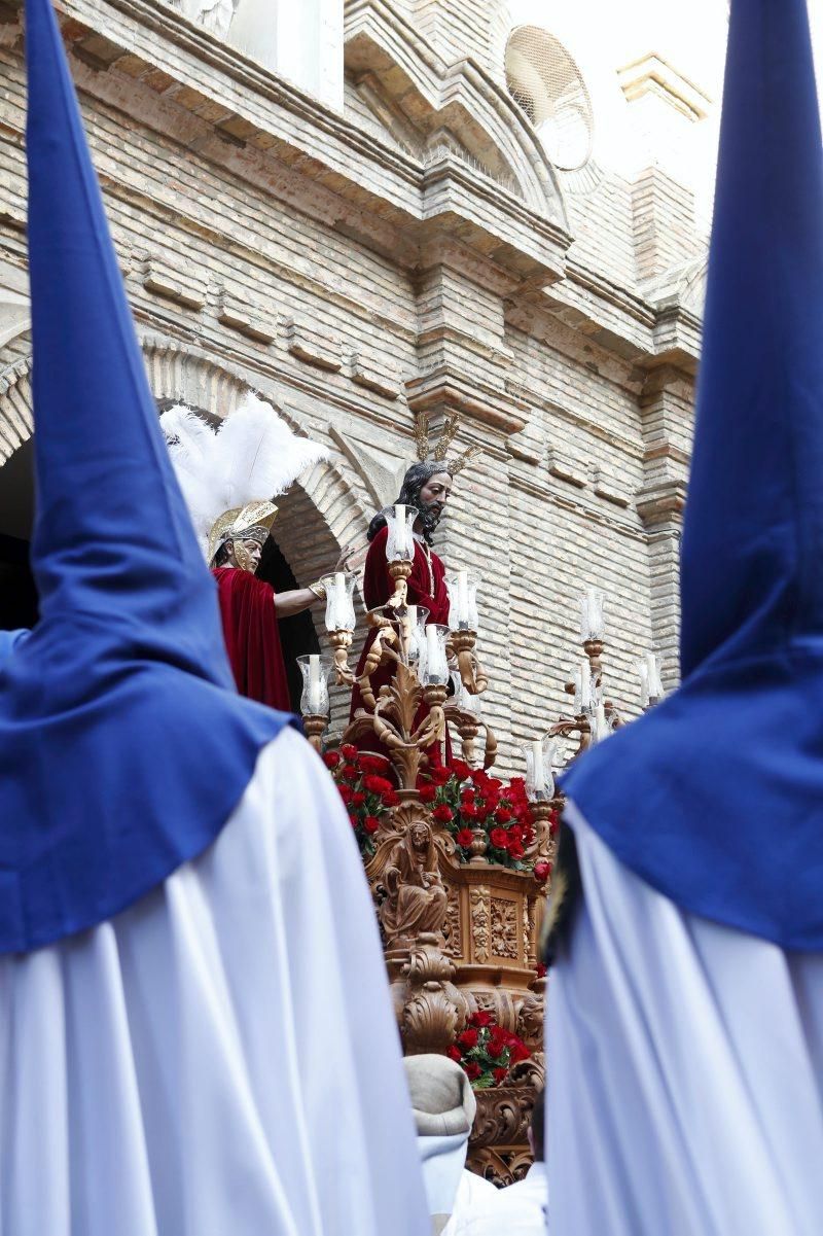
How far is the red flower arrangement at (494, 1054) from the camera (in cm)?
528.1
